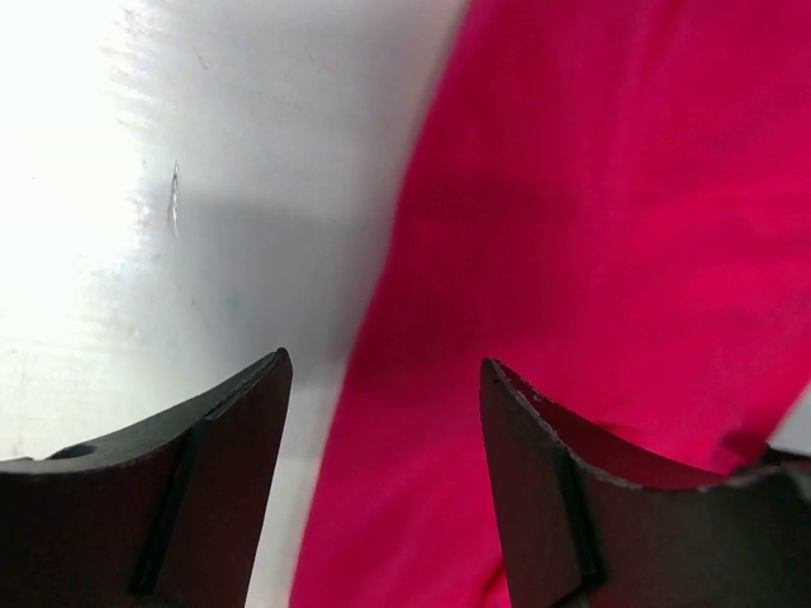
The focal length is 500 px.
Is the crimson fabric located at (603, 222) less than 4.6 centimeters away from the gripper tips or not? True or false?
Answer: false
